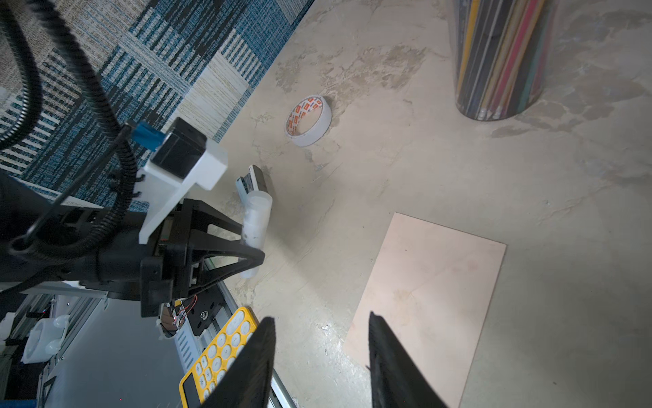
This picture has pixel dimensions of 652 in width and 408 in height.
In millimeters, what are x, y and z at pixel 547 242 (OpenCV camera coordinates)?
(199, 35, 203)

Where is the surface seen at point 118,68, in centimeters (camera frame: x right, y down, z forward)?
(-43.6, -26.5, 49.0)

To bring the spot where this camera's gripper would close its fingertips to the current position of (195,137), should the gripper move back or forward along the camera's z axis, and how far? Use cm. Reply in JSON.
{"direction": "forward", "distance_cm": 7.8}

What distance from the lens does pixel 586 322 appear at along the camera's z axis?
175 mm

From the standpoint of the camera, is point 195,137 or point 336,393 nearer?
point 195,137

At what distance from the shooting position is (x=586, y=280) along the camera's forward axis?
0.600 feet

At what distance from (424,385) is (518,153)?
26.9cm

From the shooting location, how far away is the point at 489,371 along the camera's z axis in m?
0.191

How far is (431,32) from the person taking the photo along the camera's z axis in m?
0.367

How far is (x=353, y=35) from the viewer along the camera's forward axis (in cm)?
47.6

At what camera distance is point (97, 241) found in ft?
0.598

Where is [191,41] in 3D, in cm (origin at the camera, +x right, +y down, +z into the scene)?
(-31.5, -35.7, 55.0)

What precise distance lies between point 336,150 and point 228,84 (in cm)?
44.3

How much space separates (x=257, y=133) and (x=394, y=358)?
52.2 centimetres

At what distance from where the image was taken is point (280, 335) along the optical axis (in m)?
0.304

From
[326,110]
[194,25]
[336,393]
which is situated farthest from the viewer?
[194,25]

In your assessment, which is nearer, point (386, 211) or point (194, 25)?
point (386, 211)

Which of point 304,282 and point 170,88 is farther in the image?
point 170,88

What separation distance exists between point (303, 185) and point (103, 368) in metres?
0.562

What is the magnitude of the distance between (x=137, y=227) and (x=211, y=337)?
24.1 centimetres

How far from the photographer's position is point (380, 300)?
0.839 ft

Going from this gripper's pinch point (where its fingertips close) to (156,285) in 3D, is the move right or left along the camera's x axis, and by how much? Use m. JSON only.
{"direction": "left", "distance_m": 0.130}

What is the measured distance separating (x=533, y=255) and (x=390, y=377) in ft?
0.711

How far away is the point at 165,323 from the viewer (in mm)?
431

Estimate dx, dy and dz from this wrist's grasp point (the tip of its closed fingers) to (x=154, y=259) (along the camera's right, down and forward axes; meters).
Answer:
(-0.130, -0.008, 0.084)

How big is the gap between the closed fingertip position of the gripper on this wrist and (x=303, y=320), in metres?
0.222

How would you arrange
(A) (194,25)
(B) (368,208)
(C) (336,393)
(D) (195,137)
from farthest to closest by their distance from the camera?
(A) (194,25)
(B) (368,208)
(C) (336,393)
(D) (195,137)
